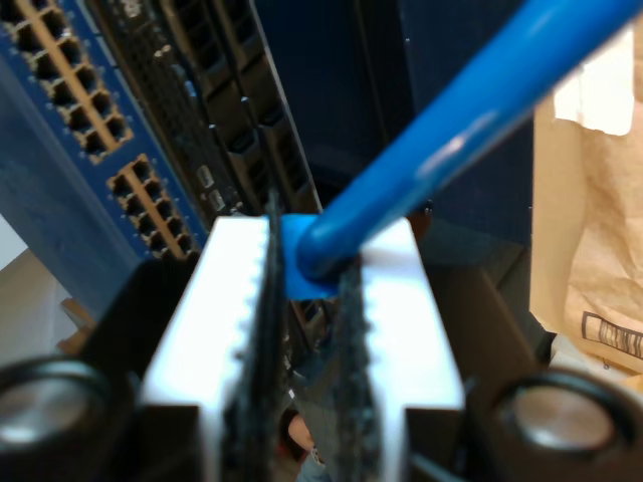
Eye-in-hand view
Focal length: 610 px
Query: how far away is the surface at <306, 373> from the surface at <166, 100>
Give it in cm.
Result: 25.4 cm.
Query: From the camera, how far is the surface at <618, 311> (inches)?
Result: 17.4 in.
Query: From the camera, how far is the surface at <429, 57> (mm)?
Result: 467 mm.
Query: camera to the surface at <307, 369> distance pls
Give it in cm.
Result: 49.0 cm.
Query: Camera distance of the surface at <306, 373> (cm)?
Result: 48.8 cm.
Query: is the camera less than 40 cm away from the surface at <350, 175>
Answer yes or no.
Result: No.
